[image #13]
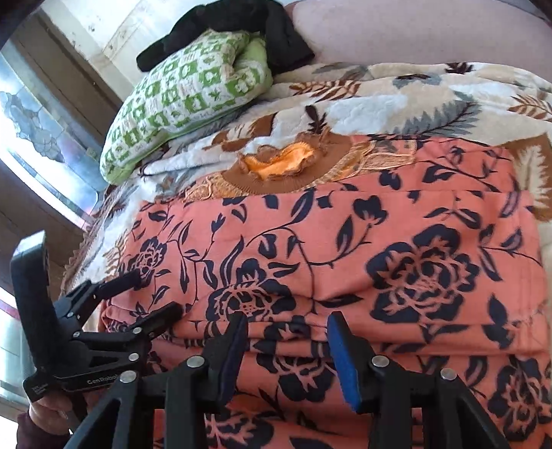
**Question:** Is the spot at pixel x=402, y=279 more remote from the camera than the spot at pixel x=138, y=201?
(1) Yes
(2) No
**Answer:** (2) No

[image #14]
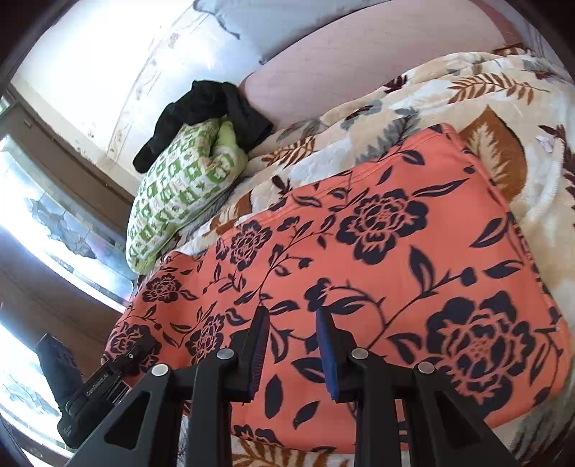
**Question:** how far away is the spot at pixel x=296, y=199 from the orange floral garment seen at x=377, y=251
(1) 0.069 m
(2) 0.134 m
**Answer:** (2) 0.134 m

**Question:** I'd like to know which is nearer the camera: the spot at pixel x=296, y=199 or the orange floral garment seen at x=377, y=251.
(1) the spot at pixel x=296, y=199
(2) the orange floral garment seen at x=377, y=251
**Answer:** (2) the orange floral garment seen at x=377, y=251

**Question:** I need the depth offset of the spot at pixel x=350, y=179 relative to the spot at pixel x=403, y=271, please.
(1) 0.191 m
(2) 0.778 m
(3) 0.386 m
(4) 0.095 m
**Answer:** (4) 0.095 m

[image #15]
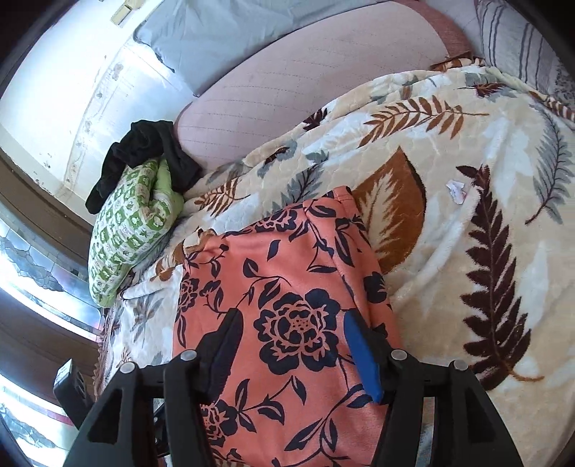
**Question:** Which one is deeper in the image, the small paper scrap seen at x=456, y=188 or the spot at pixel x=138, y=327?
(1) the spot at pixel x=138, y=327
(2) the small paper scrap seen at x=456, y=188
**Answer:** (1) the spot at pixel x=138, y=327

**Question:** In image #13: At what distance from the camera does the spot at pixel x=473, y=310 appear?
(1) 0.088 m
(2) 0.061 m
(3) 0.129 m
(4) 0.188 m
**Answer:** (1) 0.088 m

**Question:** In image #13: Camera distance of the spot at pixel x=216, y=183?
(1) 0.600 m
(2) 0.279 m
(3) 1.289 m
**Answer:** (2) 0.279 m

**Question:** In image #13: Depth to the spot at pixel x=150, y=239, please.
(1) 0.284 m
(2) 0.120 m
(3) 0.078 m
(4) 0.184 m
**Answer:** (1) 0.284 m

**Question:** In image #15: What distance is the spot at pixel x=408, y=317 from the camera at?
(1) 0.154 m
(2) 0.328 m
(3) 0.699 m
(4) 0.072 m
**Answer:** (1) 0.154 m

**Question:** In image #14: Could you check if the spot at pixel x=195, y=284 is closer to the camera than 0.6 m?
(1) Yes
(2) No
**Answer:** (1) Yes

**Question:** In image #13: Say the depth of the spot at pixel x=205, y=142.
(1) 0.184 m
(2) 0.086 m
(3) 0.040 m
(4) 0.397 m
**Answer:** (4) 0.397 m

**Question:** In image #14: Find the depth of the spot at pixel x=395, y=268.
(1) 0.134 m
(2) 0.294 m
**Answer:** (1) 0.134 m

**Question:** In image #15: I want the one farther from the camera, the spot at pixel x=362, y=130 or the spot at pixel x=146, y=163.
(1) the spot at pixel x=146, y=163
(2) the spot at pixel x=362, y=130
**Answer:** (1) the spot at pixel x=146, y=163

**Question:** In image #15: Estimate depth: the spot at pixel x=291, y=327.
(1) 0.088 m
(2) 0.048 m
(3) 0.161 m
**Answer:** (3) 0.161 m

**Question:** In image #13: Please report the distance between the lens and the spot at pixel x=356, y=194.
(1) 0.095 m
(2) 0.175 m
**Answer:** (2) 0.175 m

